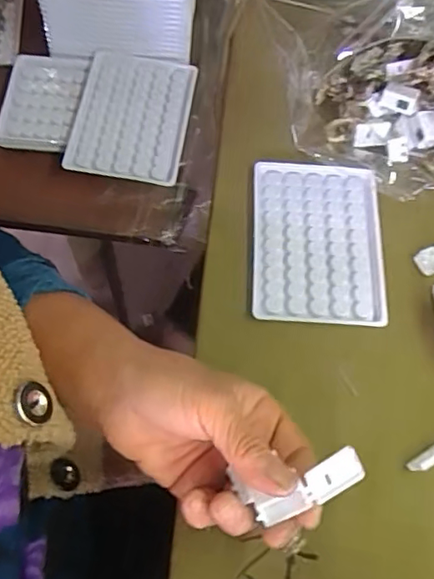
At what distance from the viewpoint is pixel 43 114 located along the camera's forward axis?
1.579 feet

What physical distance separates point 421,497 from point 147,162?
0.32 m

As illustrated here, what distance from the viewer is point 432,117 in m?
0.43

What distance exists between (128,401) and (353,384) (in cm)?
15.7

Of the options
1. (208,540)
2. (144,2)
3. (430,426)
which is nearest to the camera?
(208,540)

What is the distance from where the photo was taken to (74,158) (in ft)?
1.49

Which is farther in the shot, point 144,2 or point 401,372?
point 144,2

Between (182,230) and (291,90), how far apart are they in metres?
0.15

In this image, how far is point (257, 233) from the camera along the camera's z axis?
16.64 inches

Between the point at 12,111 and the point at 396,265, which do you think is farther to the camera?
the point at 12,111

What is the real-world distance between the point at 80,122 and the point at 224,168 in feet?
0.45

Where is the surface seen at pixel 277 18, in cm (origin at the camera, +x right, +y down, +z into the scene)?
(5.1, -23.0, 47.0)

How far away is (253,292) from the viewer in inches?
15.94

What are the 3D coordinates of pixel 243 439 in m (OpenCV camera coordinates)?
(0.013, 0.075, 0.286)

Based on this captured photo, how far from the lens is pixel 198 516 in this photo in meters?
0.29

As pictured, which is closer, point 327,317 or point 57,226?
point 327,317

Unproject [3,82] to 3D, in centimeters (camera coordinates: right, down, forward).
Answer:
(-19.6, -19.1, 50.6)

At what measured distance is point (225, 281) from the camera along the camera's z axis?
0.41m

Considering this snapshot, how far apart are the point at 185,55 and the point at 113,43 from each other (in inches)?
2.57

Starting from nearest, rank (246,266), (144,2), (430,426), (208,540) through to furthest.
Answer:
(208,540)
(430,426)
(246,266)
(144,2)

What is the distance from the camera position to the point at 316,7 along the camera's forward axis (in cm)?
51.0

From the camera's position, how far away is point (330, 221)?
16.77 inches

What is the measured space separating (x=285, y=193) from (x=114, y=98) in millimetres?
182
